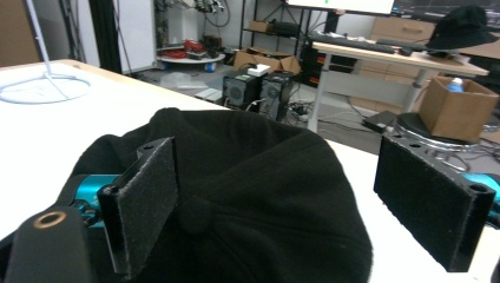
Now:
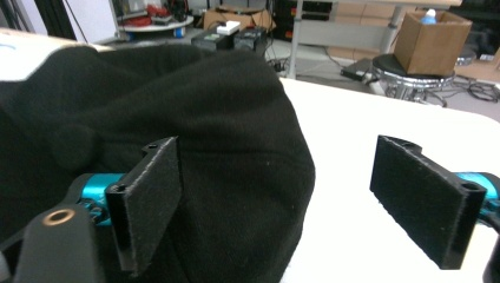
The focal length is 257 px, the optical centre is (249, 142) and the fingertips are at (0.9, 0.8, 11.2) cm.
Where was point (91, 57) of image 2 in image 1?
[179, 119]
